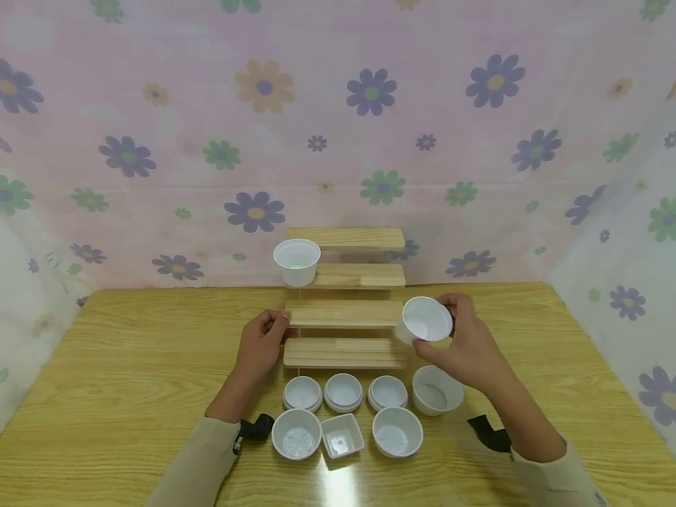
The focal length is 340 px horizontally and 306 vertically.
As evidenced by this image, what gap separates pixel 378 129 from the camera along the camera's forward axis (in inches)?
18.21

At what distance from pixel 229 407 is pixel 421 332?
0.292 metres

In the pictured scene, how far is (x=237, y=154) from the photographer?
1.553ft

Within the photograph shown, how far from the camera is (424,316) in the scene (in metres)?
0.508

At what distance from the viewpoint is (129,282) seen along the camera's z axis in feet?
2.256

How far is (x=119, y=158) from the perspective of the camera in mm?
463

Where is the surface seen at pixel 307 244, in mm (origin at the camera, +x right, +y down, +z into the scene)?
(-49, -15, 533)

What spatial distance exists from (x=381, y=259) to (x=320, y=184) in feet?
0.743

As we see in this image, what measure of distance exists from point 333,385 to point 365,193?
34.5 cm

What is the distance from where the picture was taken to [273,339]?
51.4 centimetres

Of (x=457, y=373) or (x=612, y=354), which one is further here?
(x=612, y=354)

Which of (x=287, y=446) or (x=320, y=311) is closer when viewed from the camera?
(x=287, y=446)

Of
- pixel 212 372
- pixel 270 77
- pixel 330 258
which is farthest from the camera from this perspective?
pixel 330 258

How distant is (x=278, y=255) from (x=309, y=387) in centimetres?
24.4

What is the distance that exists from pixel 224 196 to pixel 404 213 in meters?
0.300

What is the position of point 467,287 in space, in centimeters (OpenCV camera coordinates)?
(27.9, 8.1, 74.4)

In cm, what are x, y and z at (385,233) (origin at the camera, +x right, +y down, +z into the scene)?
(8.2, -3.9, 59.1)

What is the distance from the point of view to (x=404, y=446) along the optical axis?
0.502 metres

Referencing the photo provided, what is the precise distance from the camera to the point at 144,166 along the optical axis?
47.5 cm

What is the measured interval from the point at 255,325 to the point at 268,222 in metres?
0.194

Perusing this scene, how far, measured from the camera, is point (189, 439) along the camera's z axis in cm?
41.8

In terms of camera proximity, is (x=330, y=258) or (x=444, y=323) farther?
(x=330, y=258)

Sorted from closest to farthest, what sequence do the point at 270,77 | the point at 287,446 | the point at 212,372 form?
the point at 270,77 < the point at 287,446 < the point at 212,372
